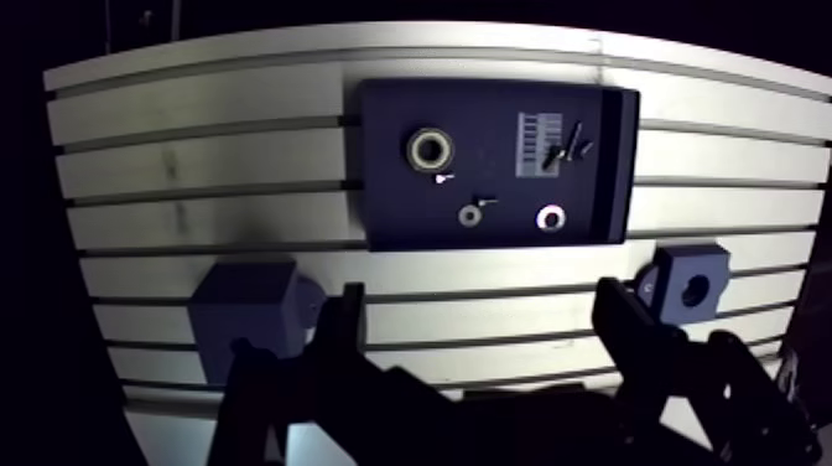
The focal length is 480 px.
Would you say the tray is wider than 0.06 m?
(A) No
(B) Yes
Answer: B
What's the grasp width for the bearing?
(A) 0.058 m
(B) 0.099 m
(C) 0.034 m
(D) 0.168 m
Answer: C
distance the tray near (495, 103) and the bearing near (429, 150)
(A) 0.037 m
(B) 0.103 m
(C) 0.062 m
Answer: C
